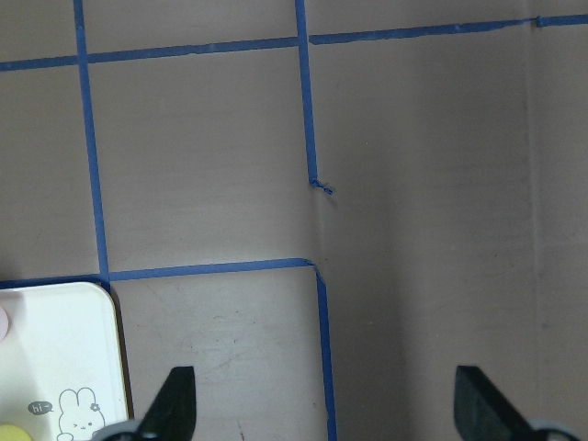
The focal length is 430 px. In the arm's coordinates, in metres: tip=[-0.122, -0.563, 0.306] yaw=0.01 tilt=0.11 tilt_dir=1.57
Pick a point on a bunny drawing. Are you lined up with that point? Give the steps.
Bunny drawing: pixel (83, 418)
Where the gripper would land: (310, 272)
Gap right in the picture ≈ -0.264 m
Gap up in the picture ≈ -0.161 m
Picture right, in the arm's axes = (cos(yaw), sin(yaw)) = (cos(0.01), sin(0.01)) = (1.000, 0.010)
Picture up, in the arm's axes = (-sin(yaw), cos(yaw)) = (-0.010, 1.000)
Move = gap right * picture right + gap up * picture up = -0.264 * (1.000, 0.010) + (-0.161) * (-0.010, 1.000) = (-0.262, -0.164) m
Goal = tip + move = (-0.122, -0.563) + (-0.262, -0.164) = (-0.384, -0.727) m
Distance to move = sqrt((-0.262)^2 + (-0.164)^2) = 0.309 m
Lined up (within 0.02 m)? 0.309 >= 0.02, so no
